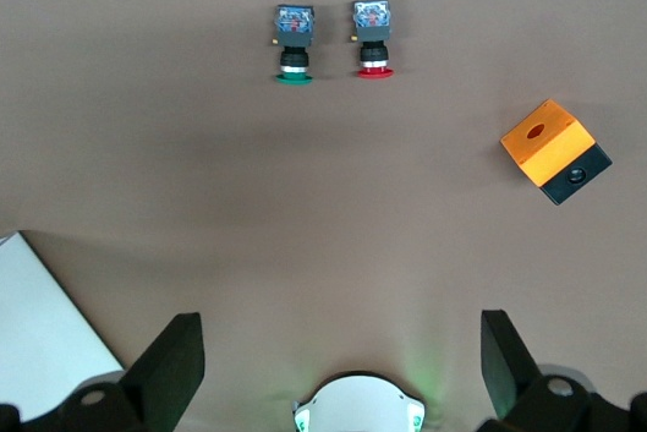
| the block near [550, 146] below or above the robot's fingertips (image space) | above |
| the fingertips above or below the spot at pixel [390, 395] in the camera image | above |
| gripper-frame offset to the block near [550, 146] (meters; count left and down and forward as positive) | -0.189, -0.026, 0.305 |
